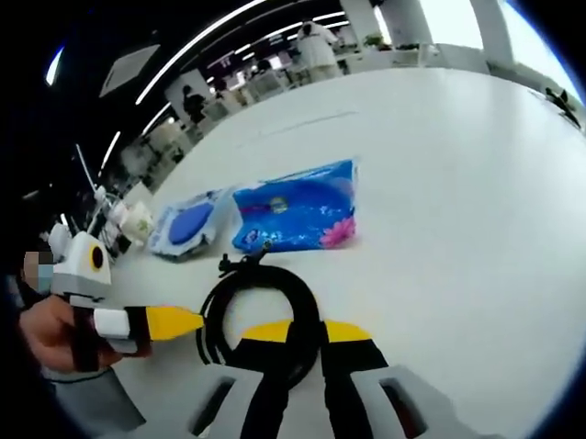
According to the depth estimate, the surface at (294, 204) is 194 mm from the camera.
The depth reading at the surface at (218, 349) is 121 mm.
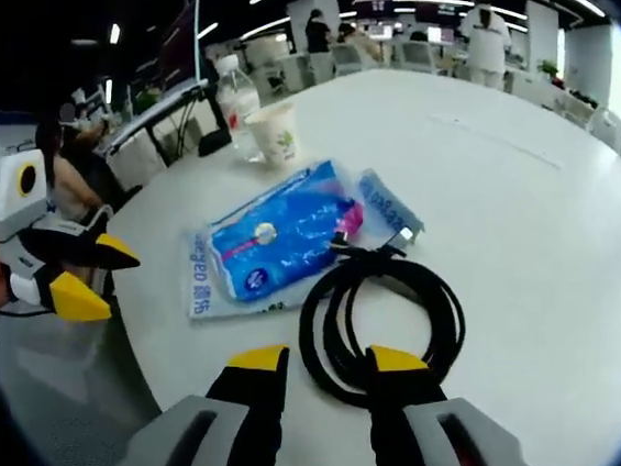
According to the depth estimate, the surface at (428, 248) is 183 mm from the camera.
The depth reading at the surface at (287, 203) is 207 mm.
